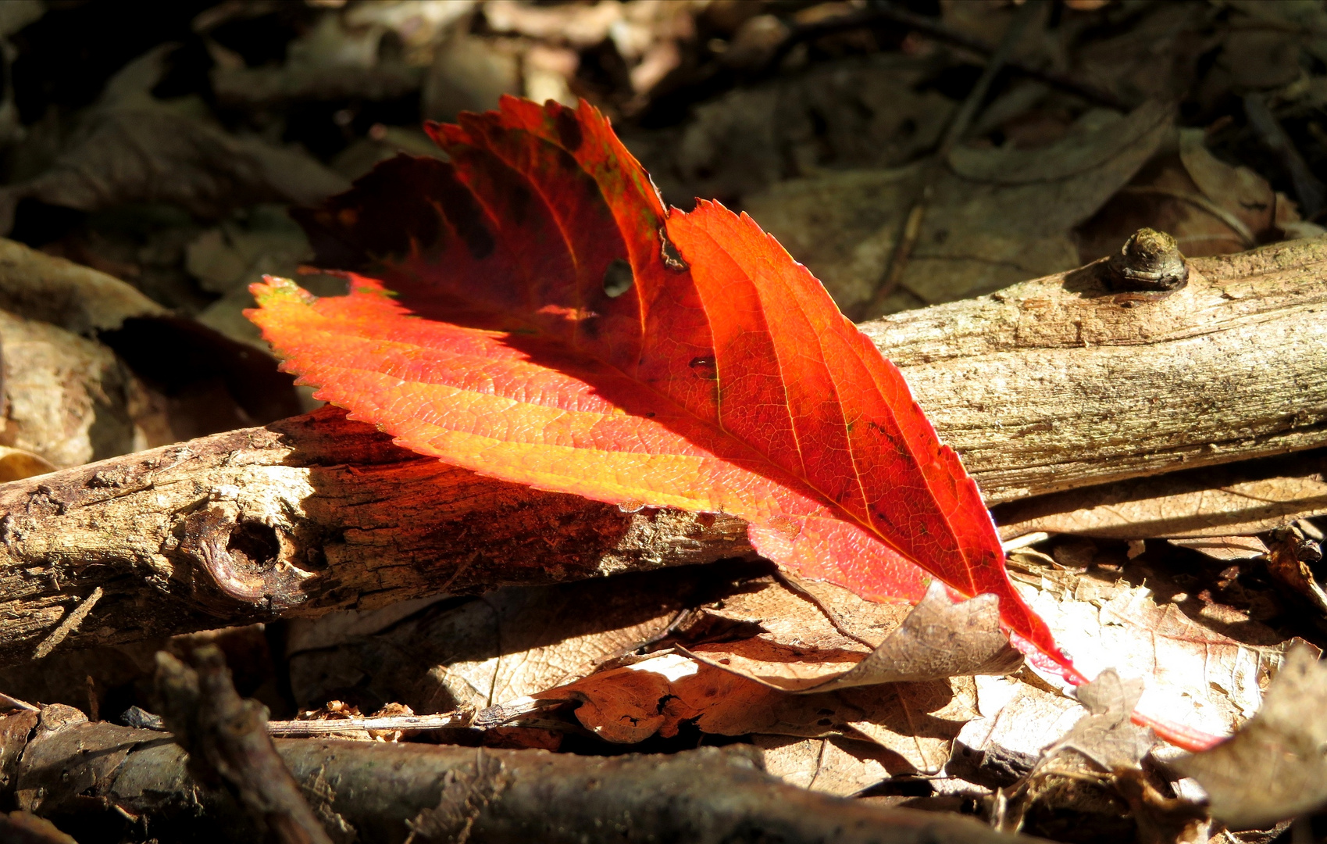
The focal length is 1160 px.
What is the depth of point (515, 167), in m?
0.121
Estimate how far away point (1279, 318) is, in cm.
11.1
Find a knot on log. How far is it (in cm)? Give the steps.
Pixel: (242, 562)
Edge pixels: (185, 531), (307, 597)
Size in pixels = √((307 - 185)² + (597 - 531)²) = 139 px
Real size ≈ 1.2 cm
Distance from the camera = focal length · real size / size in pixels = 1160 · 1.2 / 139 = 10.0 cm
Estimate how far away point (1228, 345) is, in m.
0.111
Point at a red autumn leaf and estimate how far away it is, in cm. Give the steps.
Pixel: (628, 357)
Edge pixels: (309, 211), (1072, 669)
Size in pixels = √((1072 - 309)² + (669 - 211)²) = 890 px
Real size ≈ 8.2 cm
Distance from the camera = focal length · real size / size in pixels = 1160 · 8.2 / 890 = 10.7 cm
